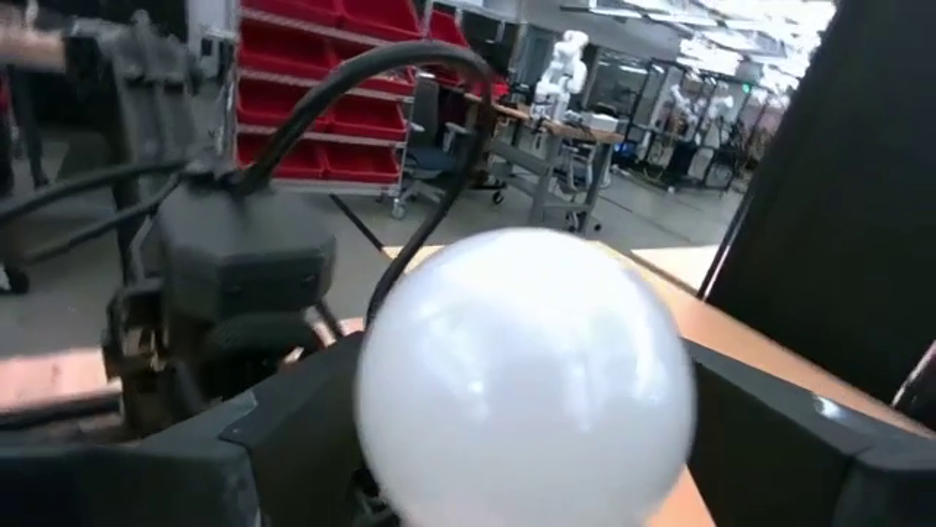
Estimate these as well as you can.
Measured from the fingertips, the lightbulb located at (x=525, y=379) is 3.2 cm away.
